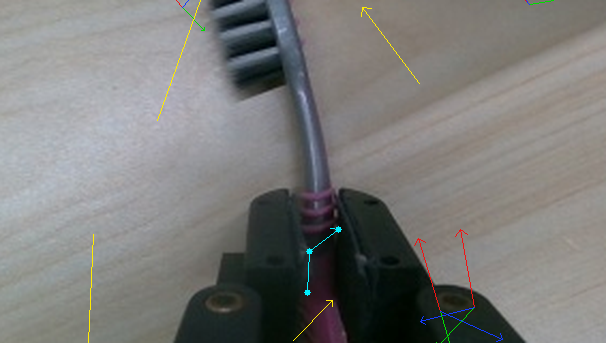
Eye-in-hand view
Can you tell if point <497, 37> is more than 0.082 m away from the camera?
yes
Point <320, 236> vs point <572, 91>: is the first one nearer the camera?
yes
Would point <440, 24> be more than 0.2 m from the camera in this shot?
no
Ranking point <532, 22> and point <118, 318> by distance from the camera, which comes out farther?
point <532, 22>
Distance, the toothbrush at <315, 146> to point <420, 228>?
0.039 m
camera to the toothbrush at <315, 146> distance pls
0.100 m
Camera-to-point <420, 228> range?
0.120 m
